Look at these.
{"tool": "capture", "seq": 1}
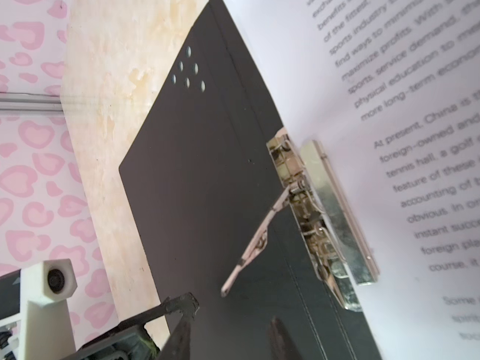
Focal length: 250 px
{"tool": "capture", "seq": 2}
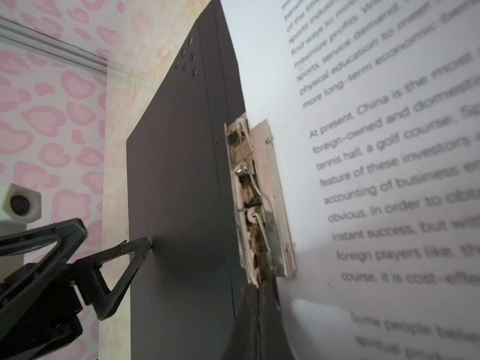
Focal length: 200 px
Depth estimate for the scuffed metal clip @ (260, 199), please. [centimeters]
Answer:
Approx. 10.1 cm
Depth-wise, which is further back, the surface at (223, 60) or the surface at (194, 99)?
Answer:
The surface at (194, 99)
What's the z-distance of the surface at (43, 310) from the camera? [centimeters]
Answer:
Approx. 18.0 cm
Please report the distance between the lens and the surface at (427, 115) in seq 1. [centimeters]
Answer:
Approx. 9.8 cm
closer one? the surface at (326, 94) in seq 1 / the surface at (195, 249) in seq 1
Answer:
The surface at (326, 94) in seq 1
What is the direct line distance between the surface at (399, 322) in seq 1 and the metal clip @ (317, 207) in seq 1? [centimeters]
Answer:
Approx. 6.1 cm
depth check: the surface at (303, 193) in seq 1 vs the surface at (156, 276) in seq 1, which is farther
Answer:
The surface at (156, 276) in seq 1
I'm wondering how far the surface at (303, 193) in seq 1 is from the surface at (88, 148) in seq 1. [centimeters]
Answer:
Approx. 45.8 cm
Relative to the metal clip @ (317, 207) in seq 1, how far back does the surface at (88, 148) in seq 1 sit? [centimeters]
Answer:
Approx. 32.5 cm
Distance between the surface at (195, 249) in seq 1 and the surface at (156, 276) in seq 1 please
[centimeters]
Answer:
Approx. 11.5 cm
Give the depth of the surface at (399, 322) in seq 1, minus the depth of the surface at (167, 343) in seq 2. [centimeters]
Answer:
-7.3 cm
